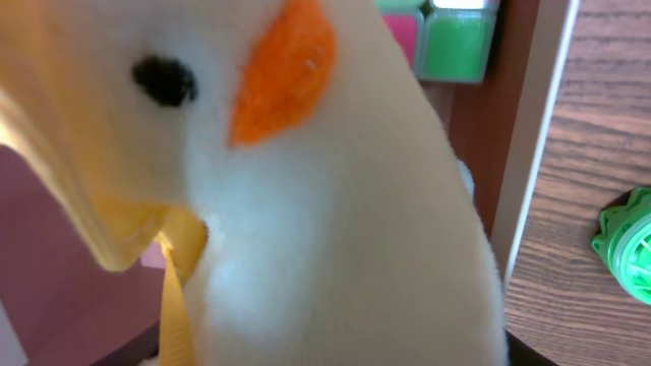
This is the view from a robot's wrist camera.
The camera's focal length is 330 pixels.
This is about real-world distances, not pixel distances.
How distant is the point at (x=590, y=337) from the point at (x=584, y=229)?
0.068m
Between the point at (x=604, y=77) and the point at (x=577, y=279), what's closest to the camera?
the point at (x=604, y=77)
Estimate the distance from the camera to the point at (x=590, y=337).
0.179m
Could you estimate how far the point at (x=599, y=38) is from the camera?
0.132m
